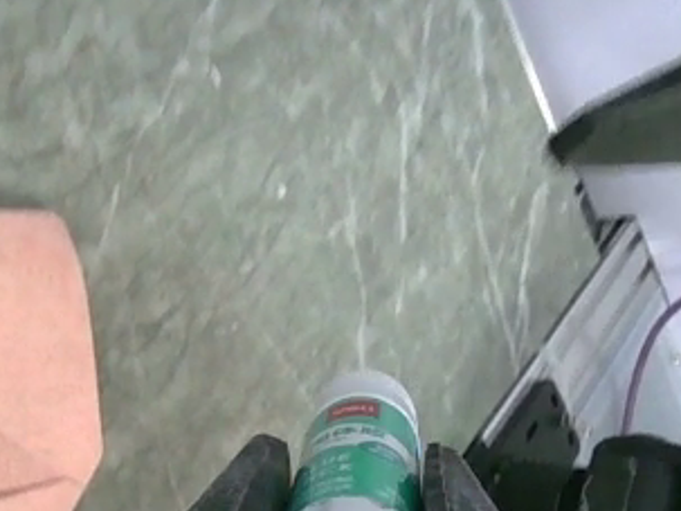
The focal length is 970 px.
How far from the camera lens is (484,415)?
2.084 ft

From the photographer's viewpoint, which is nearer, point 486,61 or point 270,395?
point 270,395

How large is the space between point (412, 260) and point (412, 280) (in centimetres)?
1.2

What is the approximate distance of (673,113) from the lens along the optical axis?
16.6 cm

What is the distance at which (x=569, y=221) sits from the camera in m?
0.733

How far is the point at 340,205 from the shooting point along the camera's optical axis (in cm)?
55.8

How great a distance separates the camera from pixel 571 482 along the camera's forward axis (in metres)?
0.576

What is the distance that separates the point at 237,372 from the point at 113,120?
0.135 m

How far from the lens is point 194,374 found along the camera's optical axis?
0.473m

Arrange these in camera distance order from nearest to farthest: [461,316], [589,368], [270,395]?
[270,395] < [461,316] < [589,368]

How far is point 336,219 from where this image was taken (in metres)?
0.553

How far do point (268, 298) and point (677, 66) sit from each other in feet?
1.203

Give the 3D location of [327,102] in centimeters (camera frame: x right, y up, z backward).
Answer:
(-0.6, 8.5, -55.8)

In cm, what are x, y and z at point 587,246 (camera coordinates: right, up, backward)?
(19.3, 0.6, -74.9)

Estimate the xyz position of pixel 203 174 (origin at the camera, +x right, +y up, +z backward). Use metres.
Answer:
(-0.067, 0.039, -0.490)

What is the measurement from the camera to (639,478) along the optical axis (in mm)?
529

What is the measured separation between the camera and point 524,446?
649 mm

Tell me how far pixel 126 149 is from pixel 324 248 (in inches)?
5.15

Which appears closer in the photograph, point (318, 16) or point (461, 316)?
point (318, 16)

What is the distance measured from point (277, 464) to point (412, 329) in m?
0.466

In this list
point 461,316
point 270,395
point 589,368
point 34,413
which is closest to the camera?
point 34,413

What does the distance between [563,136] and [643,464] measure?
41.3 cm
